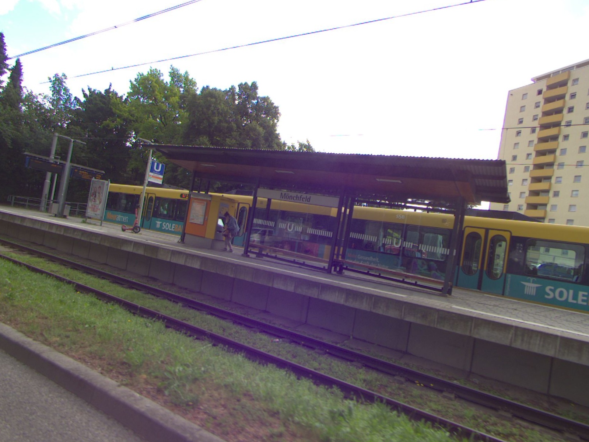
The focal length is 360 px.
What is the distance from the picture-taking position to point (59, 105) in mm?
39899

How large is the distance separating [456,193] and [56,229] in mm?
13912

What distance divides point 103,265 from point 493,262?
14513 mm

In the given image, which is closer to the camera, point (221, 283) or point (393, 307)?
point (393, 307)

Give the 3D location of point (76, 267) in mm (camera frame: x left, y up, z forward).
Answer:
(6861, -1420, 11595)

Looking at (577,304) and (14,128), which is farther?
(14,128)

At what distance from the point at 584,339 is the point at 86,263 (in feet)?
45.4

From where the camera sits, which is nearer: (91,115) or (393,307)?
(393,307)

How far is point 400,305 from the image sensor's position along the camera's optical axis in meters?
6.73

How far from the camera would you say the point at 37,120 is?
3406cm

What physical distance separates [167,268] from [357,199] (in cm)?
625

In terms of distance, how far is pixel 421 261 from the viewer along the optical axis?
1306 centimetres

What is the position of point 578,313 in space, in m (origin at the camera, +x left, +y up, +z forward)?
(-7.71, -2.40, 9.56)

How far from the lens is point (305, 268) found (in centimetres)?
1138

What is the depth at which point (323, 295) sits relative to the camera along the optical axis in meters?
7.59

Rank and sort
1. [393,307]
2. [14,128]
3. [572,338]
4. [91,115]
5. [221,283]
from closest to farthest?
[572,338], [393,307], [221,283], [14,128], [91,115]

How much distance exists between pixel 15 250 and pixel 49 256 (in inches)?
76.4

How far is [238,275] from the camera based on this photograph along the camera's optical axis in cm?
890

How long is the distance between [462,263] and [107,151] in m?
39.3

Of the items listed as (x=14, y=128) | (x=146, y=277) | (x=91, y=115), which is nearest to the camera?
(x=146, y=277)

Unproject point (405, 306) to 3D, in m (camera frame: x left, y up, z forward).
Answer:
(-2.08, -1.54, 6.68)

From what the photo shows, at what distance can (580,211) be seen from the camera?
66.9 metres

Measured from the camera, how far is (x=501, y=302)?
9.44 meters
